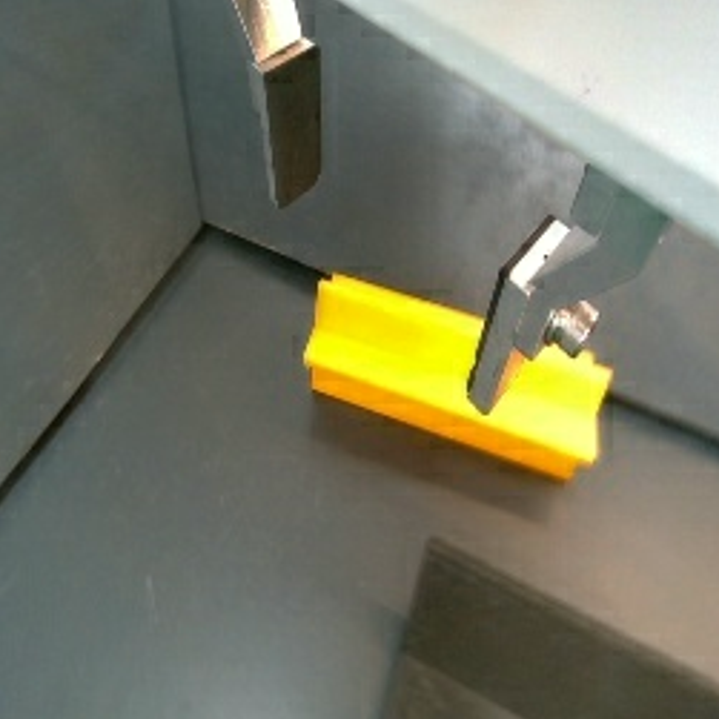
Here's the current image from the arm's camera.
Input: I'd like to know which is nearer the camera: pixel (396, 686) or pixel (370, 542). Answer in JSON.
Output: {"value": "pixel (396, 686)"}
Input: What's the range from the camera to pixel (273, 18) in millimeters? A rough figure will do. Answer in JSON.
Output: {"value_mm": 144}
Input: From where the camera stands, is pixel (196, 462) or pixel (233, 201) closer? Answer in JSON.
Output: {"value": "pixel (196, 462)"}
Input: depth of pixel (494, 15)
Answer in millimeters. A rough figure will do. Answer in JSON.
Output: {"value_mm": 67}
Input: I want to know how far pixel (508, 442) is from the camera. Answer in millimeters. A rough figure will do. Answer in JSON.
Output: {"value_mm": 235}
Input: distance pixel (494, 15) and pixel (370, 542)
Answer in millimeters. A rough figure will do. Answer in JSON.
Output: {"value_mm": 193}
